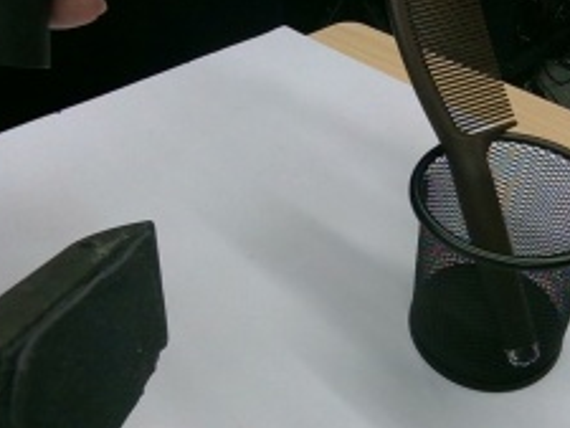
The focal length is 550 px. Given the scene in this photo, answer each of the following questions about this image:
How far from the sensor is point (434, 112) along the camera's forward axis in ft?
0.79

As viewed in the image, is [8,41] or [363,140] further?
[363,140]

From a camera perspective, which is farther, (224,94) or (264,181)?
(224,94)

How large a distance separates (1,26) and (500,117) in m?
0.20

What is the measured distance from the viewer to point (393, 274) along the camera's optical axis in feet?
1.07

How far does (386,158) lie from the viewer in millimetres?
412

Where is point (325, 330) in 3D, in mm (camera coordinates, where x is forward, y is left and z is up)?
(302, -23, -64)

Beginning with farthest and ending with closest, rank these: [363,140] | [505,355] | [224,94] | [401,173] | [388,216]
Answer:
[224,94] > [363,140] > [401,173] > [388,216] > [505,355]

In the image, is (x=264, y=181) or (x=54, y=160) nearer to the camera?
(x=264, y=181)

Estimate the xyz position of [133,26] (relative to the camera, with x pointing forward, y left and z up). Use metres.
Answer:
(0.960, 0.246, 0.311)

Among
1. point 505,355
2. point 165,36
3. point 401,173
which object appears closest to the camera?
point 505,355

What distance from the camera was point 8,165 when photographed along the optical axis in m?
0.45

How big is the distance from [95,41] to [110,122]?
50.8 cm

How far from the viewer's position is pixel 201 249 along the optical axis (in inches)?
14.18

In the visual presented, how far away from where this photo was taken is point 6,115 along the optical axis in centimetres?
87.9

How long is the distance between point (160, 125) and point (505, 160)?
0.991 ft

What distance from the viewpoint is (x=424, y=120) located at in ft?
1.46

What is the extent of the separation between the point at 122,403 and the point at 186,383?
22.1cm

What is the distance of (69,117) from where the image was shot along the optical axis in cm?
49.4

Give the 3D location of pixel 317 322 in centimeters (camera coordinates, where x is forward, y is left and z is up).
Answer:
(30.7, -1.9, -6.0)

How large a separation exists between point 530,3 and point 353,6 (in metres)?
0.57

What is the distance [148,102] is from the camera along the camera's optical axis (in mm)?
503

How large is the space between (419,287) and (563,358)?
0.296 ft
